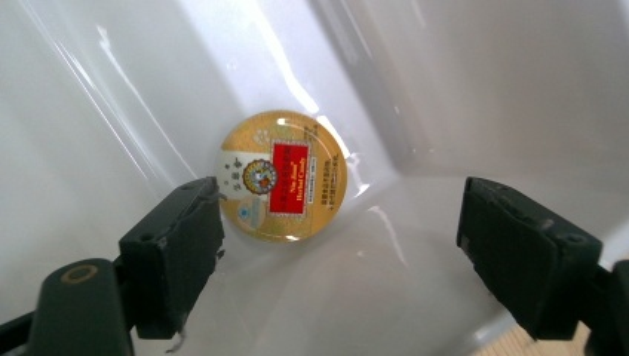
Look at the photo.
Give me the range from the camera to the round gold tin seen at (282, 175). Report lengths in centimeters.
17.0cm
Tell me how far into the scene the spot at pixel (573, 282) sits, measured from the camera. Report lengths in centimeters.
6.2cm
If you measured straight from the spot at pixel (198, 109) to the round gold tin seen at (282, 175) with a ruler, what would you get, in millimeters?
63mm
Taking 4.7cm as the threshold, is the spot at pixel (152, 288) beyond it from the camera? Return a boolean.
true
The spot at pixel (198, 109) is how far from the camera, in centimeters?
18.2cm
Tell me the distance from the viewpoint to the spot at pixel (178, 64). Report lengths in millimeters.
177mm
